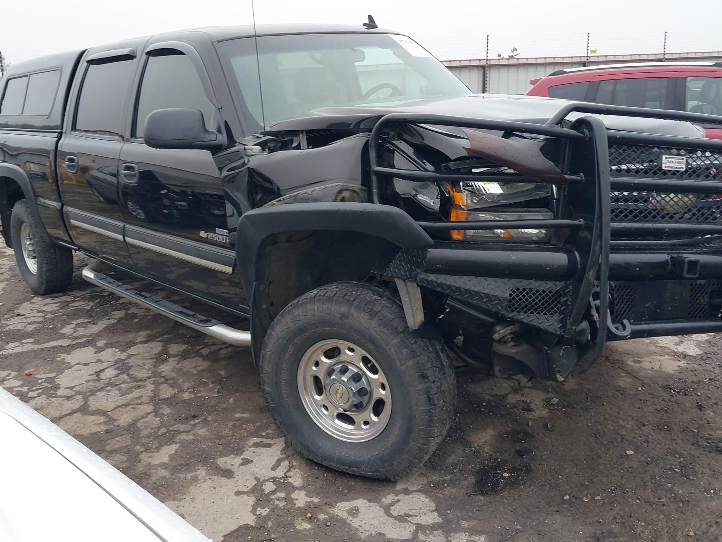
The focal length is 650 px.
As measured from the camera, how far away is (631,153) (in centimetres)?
250

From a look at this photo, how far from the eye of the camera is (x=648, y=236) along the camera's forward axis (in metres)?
2.53

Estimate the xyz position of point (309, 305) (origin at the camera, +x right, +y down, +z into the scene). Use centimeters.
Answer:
(-22, 15, 272)

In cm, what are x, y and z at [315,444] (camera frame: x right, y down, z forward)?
(-20, 75, 282)

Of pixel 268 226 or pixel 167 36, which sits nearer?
pixel 268 226

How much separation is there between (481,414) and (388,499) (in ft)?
2.77

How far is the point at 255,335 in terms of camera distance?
3.05 metres

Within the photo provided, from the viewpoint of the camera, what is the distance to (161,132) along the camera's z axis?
2.92 m

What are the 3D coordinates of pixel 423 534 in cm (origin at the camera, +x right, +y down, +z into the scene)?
(23, 99, 246)

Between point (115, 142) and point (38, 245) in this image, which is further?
point (38, 245)

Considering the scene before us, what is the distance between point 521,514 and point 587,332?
780mm

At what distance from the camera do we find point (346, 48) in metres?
3.77

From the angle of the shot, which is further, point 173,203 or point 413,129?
point 173,203

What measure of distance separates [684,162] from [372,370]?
1.49 metres

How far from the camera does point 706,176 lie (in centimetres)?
262

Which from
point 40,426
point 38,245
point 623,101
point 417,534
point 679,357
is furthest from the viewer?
point 623,101

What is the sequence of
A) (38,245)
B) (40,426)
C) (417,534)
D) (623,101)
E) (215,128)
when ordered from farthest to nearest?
(623,101) → (38,245) → (215,128) → (417,534) → (40,426)

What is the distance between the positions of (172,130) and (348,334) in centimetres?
125

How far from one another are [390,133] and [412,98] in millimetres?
1210

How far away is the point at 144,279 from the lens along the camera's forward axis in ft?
13.6

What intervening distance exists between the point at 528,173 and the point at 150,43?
8.59 ft

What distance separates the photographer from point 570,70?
7.98m

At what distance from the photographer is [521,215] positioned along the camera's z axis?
2466 mm
